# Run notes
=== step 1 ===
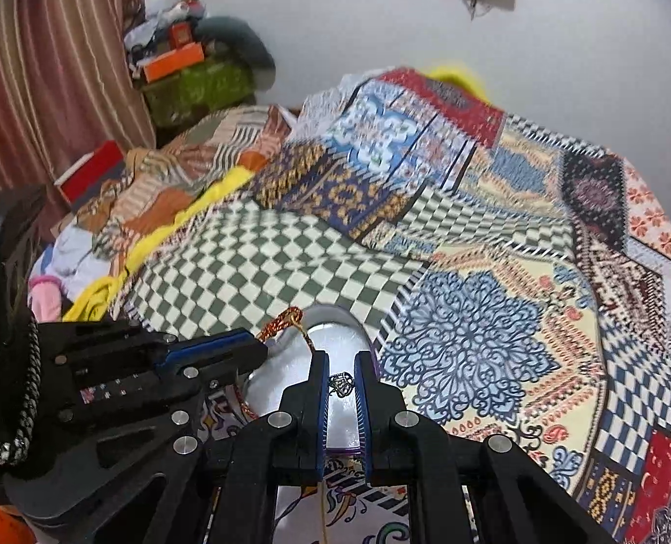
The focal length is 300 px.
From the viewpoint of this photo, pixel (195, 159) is 80 cm away.
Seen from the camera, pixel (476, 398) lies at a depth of 17 cm.
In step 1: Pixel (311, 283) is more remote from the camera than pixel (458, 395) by 7 cm.
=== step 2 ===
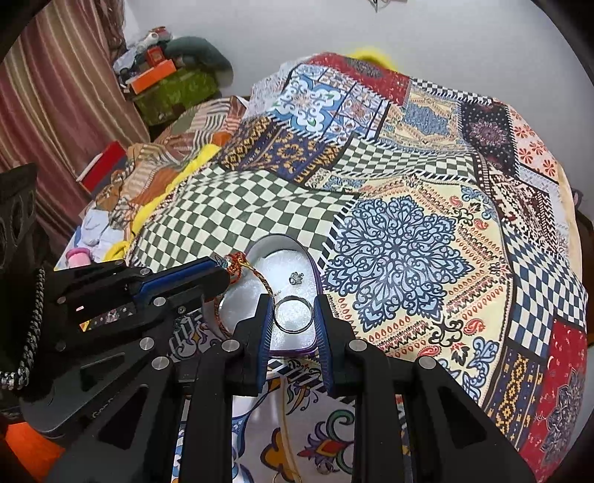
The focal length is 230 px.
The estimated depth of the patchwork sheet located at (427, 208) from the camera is 20 cm.
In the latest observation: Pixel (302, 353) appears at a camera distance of 14 cm.
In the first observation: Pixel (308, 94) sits 135 cm from the camera.
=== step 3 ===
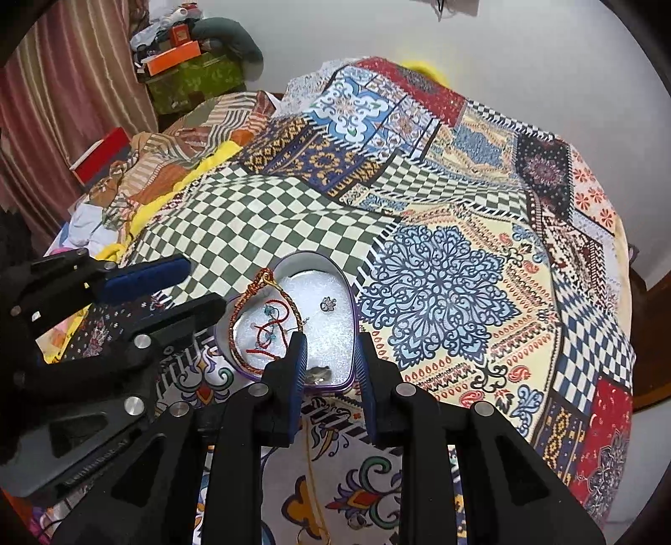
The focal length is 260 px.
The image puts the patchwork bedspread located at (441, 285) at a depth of 19 cm.
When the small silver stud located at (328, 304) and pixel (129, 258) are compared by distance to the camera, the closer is the small silver stud located at (328, 304).
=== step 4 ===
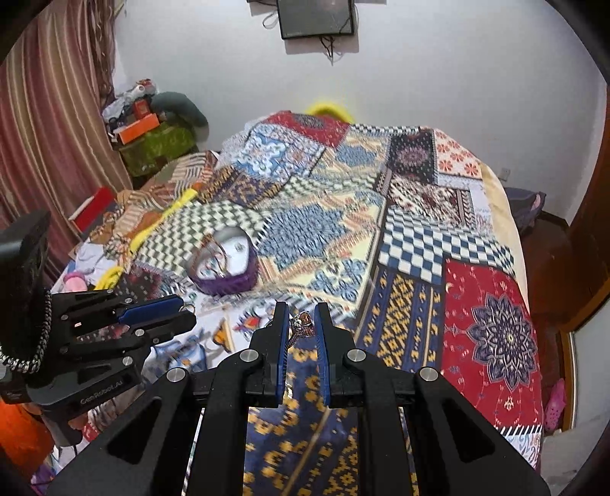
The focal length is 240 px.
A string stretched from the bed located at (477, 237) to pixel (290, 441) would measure 35 cm.
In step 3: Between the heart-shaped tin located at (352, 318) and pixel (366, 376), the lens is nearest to pixel (366, 376).
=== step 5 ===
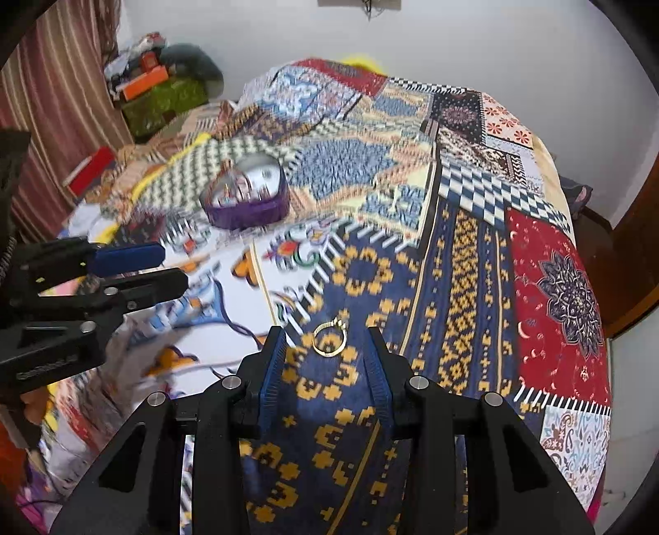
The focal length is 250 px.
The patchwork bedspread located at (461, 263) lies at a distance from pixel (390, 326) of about 9 cm.
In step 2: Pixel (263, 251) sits 20 cm from the camera.
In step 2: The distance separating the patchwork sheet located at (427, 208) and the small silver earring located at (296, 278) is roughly 15 cm.
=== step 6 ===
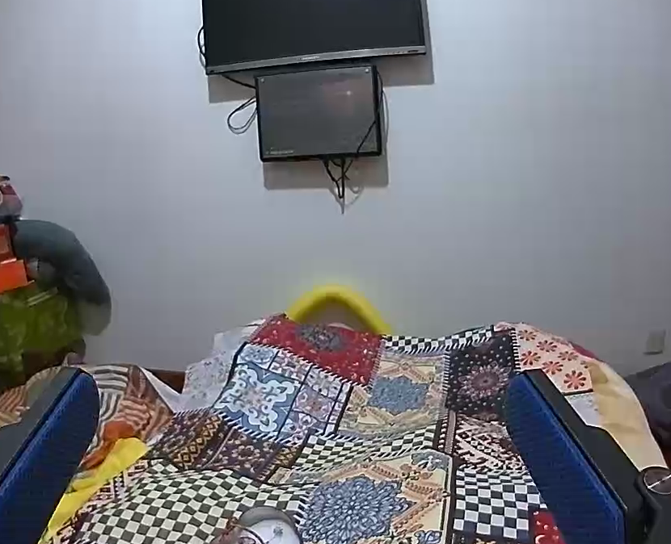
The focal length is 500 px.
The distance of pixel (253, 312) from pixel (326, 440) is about 107 cm.
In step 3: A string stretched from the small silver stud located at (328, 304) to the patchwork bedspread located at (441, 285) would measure 9 cm.
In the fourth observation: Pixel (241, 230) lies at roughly 33 cm from the camera.
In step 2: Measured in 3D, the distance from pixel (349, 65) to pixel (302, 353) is 59 cm.
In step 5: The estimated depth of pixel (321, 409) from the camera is 11 cm.
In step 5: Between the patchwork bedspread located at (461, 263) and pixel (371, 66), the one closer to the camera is the patchwork bedspread located at (461, 263).
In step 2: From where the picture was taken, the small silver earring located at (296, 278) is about 18 cm away.
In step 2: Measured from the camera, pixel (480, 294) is 13 cm away.
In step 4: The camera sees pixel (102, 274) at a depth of 56 cm.
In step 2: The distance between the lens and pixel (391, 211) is 21 cm.
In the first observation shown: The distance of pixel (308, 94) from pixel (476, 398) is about 155 cm.
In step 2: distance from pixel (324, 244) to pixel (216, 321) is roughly 12 cm
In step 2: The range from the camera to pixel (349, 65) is 41 cm.
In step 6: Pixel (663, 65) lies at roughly 136 cm from the camera.
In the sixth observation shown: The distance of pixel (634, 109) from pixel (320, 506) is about 158 cm.
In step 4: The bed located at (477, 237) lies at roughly 28 cm from the camera.
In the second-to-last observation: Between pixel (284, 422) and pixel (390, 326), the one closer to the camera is pixel (284, 422).
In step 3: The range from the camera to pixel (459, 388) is 14 cm.
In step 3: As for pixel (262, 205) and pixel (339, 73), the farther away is pixel (339, 73).
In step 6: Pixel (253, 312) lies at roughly 178 cm from the camera.
